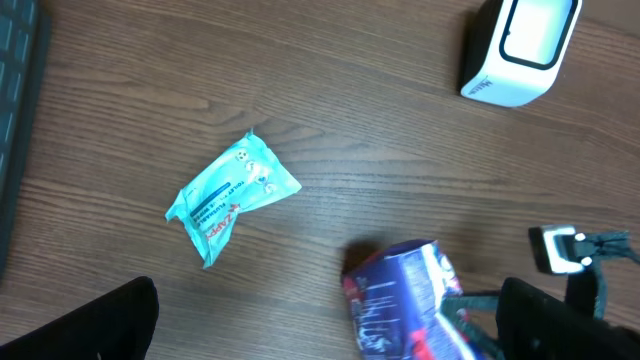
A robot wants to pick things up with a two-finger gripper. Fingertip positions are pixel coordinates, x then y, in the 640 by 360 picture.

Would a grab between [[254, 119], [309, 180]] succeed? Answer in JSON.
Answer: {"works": false, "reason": "slips"}

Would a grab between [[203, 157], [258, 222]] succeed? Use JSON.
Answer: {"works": true}

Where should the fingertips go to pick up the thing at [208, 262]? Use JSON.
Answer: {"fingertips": [[200, 163], [251, 222]]}

